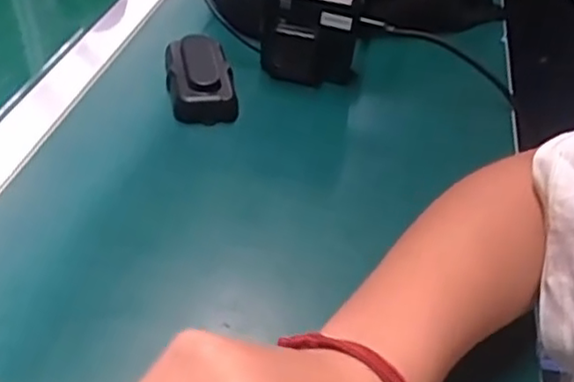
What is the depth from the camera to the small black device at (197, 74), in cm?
53.1
